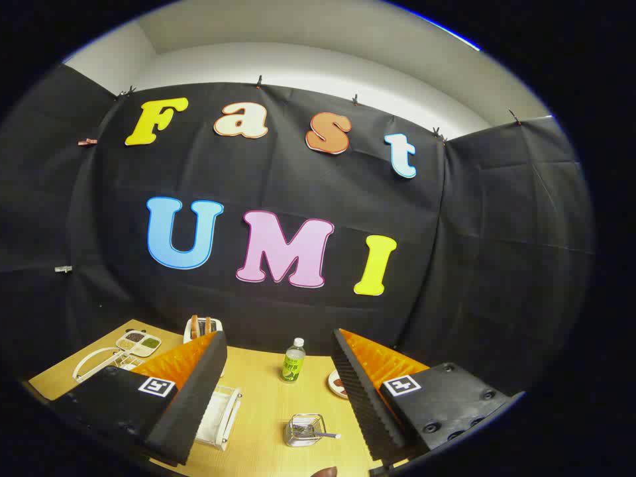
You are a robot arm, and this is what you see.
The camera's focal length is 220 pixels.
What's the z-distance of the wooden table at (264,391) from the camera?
Its depth is about 19.7 in.
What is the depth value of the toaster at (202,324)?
Looks like 23.8 in.
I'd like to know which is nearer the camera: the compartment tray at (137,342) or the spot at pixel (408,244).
The compartment tray at (137,342), it seems.
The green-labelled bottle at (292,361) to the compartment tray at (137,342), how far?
Somewhere around 23.7 in.
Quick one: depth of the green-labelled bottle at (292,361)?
Depth: 21.8 in.
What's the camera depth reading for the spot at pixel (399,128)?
I'd estimate 39.4 in.
